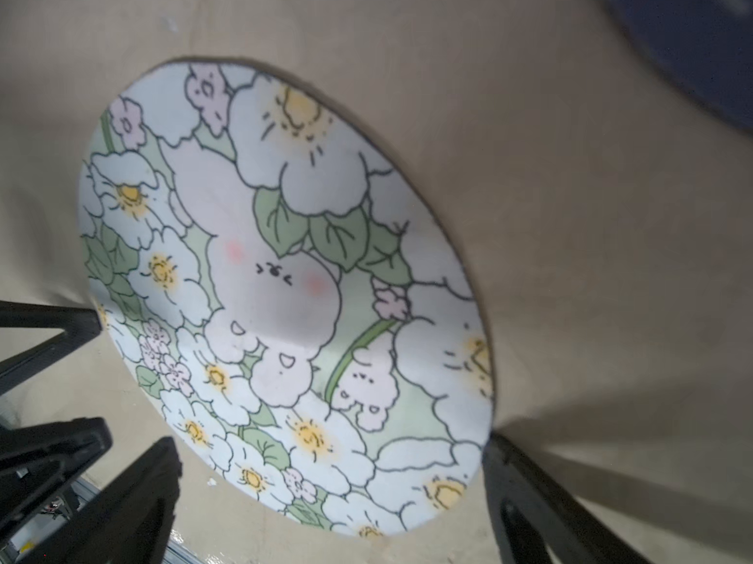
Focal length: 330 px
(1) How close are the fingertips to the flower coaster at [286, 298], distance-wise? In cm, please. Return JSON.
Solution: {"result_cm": 4.6}
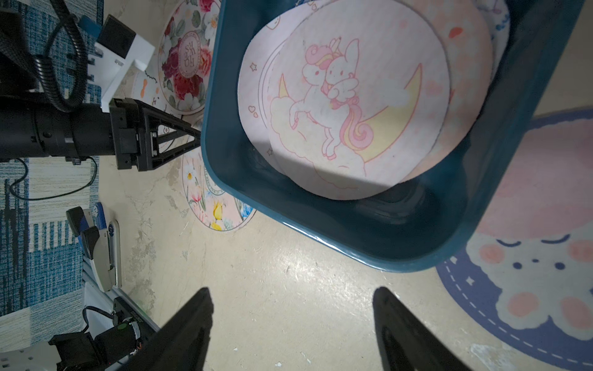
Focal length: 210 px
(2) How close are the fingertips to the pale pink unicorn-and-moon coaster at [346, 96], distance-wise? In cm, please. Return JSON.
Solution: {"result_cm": 17.6}
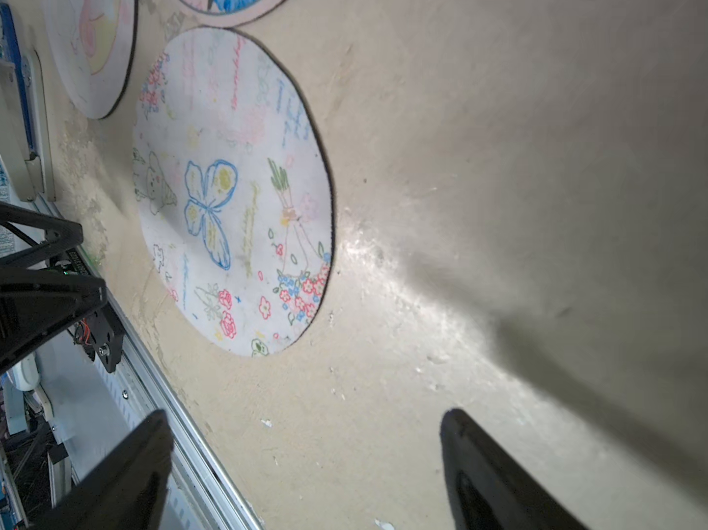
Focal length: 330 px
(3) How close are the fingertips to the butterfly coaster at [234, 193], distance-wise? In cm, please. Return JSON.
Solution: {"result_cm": 12.4}
